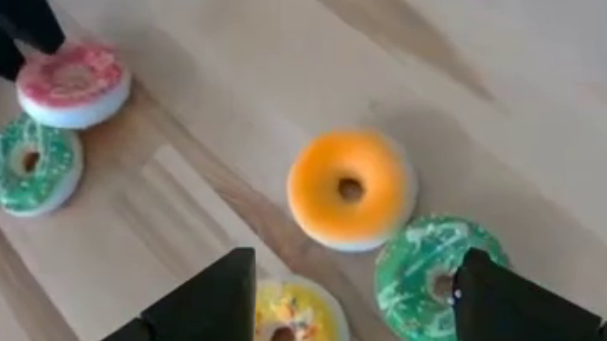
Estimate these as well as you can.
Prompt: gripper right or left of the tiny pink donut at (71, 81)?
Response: Right.

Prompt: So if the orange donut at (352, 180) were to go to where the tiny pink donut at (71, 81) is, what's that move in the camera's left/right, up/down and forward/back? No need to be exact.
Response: Left 123 mm; up 45 mm; forward 31 mm.

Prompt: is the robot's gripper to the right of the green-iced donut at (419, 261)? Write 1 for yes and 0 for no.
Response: 0

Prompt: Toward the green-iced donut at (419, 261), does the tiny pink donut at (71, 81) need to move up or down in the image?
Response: Down.

